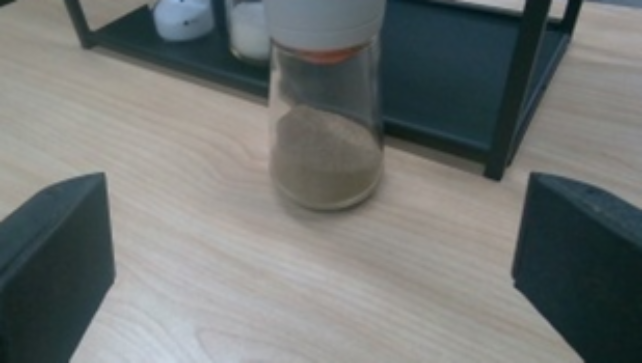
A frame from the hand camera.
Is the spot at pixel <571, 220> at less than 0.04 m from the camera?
no
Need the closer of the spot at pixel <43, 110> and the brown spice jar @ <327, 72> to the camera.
the brown spice jar @ <327, 72>
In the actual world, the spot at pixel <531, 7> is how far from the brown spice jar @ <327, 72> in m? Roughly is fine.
0.10 m
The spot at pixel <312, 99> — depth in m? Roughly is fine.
0.24 m
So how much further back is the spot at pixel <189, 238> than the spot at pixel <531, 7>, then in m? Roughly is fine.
0.04 m
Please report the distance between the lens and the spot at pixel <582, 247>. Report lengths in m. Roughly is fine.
0.09 m
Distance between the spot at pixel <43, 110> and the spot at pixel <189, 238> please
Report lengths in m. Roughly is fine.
0.21 m
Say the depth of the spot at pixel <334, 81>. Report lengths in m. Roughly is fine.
0.24 m
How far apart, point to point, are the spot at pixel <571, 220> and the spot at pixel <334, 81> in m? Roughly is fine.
0.16 m
